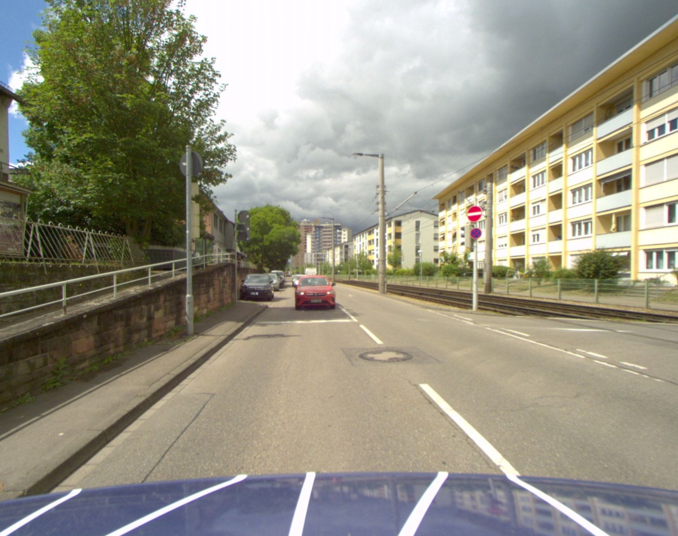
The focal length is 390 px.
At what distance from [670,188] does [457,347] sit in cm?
2323

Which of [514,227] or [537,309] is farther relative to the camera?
[514,227]

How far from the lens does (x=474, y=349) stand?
836 centimetres

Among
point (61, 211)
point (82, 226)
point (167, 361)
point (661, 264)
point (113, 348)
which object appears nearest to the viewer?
point (113, 348)

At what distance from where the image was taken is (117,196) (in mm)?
10509

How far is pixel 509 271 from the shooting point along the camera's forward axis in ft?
128

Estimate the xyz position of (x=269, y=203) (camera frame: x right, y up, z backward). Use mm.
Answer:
(-14467, 12983, -78671)

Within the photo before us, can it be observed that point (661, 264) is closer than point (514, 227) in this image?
Yes

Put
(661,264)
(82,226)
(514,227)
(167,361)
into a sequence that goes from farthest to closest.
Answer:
1. (514,227)
2. (661,264)
3. (82,226)
4. (167,361)

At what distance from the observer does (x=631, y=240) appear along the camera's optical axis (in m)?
26.5

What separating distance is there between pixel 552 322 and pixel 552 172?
2873 centimetres

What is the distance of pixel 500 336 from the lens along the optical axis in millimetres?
9857

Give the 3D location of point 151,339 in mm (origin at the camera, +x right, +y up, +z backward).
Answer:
(-3887, -1472, -7743)

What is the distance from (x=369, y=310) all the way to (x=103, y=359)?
1163 cm

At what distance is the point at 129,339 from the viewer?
6659 millimetres

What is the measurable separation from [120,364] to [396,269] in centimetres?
7460

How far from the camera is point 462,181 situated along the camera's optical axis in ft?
191

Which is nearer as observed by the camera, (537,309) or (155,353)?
(155,353)

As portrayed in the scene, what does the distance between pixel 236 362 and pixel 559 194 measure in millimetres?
36675

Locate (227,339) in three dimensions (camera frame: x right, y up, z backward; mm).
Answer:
(-2707, -1707, -9100)

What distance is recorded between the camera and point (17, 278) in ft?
23.3

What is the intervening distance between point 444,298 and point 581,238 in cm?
1514

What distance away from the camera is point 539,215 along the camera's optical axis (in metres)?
38.2
